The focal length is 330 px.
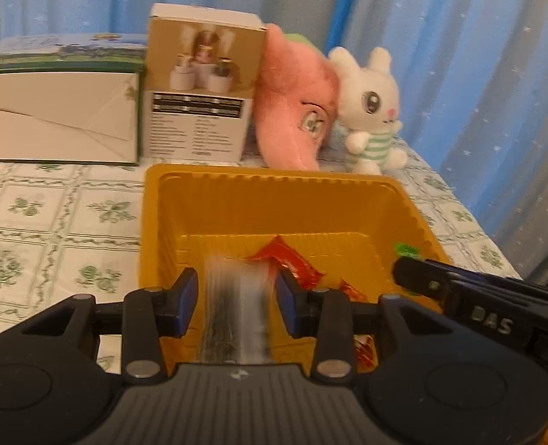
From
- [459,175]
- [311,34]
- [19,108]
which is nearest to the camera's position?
[19,108]

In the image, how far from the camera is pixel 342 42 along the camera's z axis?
540 millimetres

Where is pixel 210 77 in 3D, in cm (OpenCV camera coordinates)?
(-7.1, -16.5, 34.1)

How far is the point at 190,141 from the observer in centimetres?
39.3

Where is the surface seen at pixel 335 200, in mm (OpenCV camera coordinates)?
(64, -23, 336)

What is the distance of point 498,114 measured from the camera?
2.137 feet

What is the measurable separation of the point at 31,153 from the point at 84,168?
77mm

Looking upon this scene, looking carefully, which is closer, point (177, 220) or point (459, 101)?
point (177, 220)

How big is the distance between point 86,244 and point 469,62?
820mm

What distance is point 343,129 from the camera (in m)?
0.558

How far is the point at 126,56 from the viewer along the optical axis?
0.315 metres

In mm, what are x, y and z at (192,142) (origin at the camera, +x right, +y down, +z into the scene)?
(-103, -101, 395)

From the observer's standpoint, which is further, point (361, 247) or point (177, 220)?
point (361, 247)

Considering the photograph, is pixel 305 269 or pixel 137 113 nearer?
pixel 305 269

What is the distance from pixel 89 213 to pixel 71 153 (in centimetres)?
9.8

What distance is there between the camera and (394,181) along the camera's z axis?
1.147 ft

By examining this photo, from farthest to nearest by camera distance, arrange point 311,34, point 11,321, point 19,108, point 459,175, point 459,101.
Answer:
1. point 459,175
2. point 459,101
3. point 311,34
4. point 19,108
5. point 11,321

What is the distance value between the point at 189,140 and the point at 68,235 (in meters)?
0.193

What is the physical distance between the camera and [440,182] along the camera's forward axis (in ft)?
1.770

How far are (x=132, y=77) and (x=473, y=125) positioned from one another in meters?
0.791

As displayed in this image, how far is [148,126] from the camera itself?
36.3 cm

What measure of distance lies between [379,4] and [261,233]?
1.580 ft

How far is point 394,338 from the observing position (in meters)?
0.074
